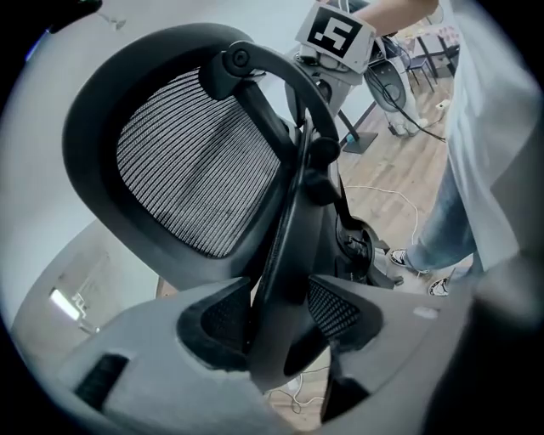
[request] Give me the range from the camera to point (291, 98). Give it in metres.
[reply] 0.183
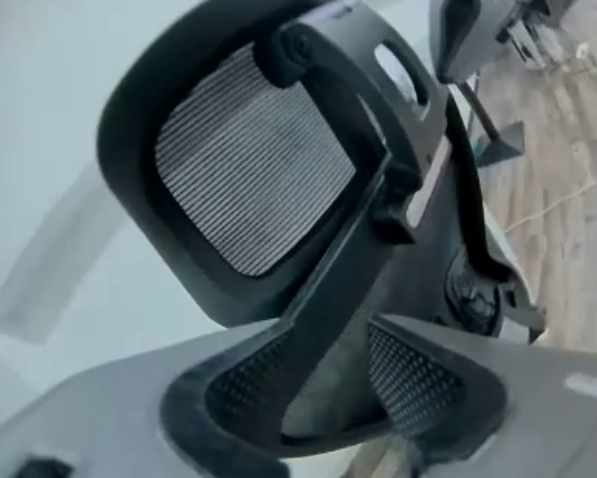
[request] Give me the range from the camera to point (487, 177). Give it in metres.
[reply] 1.288
